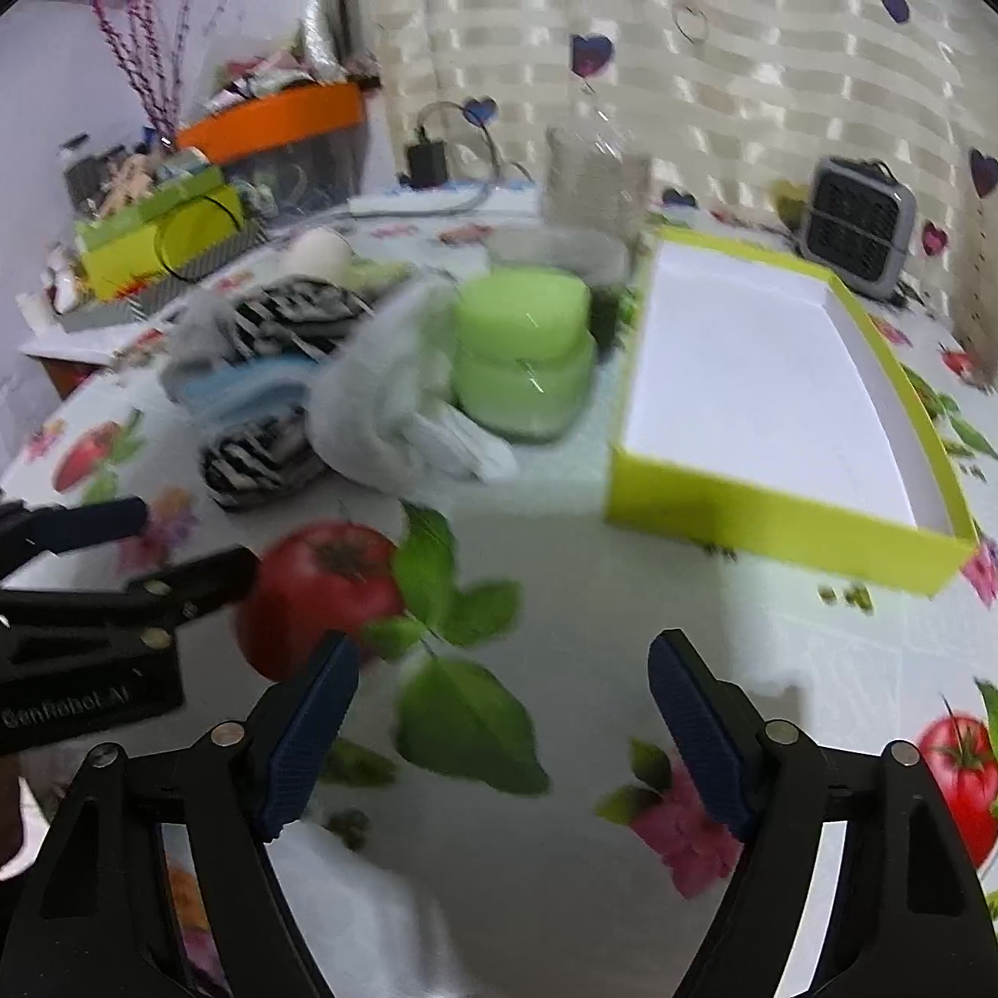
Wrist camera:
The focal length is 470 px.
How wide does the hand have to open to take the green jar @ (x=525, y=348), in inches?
around 2.1 inches
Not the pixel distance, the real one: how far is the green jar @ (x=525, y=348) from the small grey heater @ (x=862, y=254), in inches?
around 16.6 inches
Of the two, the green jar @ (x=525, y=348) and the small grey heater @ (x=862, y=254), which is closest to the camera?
the green jar
